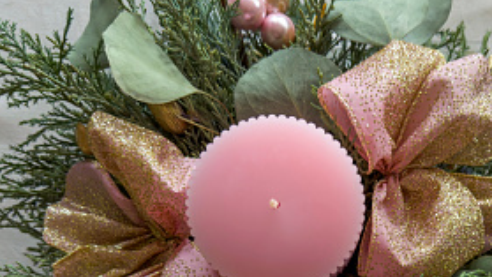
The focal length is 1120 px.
How far away from the viewer does the pink candle @ (275, 205) sit?
[A] 0.81 meters
[B] 0.48 meters
Answer: B
I need to know: is the spot at (64, 2) nearer the camera than the spot at (295, 172) is?
[A] Yes
[B] No
Answer: B
How far into the scene is the gold glitter bow @ (138, 253), counting from the camera?
[A] 0.53 meters
[B] 0.33 meters
[C] 1.42 meters
[D] 0.87 meters
Answer: A
Tell me how far into the scene the spot at (464, 207) sits, measured from the camera.
[A] 0.53 meters
[B] 0.32 meters
Answer: A
How far are the gold glitter bow @ (138, 253) and the pink candle @ (275, 205) from each other?
[A] 0.17 meters
[B] 0.09 meters
Answer: B
Using depth, how far is the spot at (7, 247) from the spot at (295, 172)?
[A] 0.54 meters
[B] 0.16 meters
[C] 0.29 meters
Answer: C
